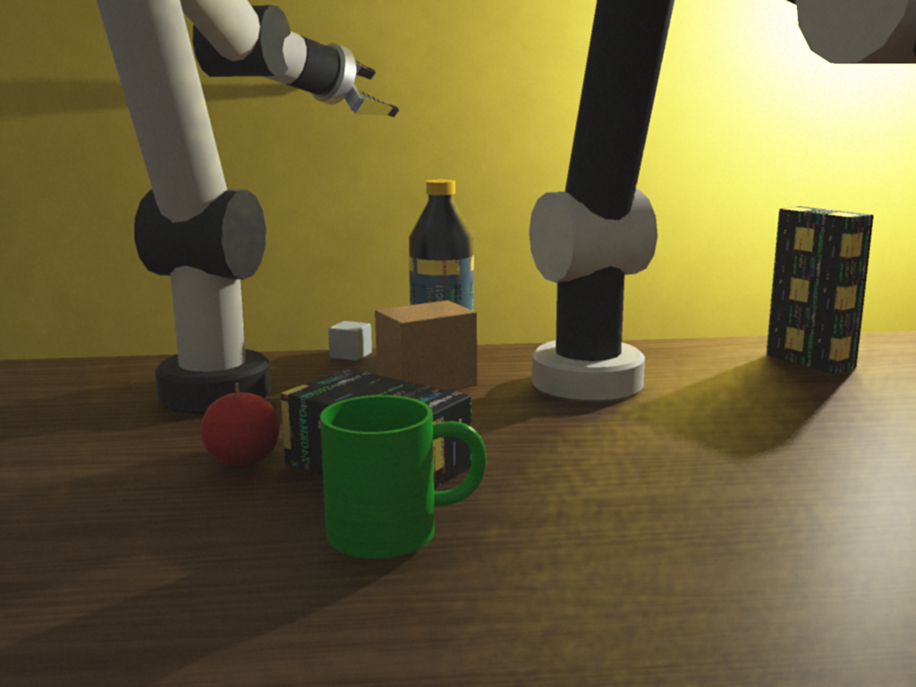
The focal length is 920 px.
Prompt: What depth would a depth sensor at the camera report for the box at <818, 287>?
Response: About 94.0 centimeters from the camera.

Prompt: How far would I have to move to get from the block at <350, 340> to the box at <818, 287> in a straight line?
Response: Estimated: 49.3 centimeters.

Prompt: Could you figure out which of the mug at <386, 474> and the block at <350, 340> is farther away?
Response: Probably the block.

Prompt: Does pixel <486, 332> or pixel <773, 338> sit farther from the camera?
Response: Pixel <486, 332> is further away.

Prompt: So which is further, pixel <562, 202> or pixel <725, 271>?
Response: Pixel <725, 271>, by depth.

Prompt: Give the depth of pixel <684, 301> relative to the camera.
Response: Roughly 143.9 centimeters from the viewpoint.

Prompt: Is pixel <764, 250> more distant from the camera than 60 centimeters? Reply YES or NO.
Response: YES

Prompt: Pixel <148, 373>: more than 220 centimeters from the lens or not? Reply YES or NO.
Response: NO

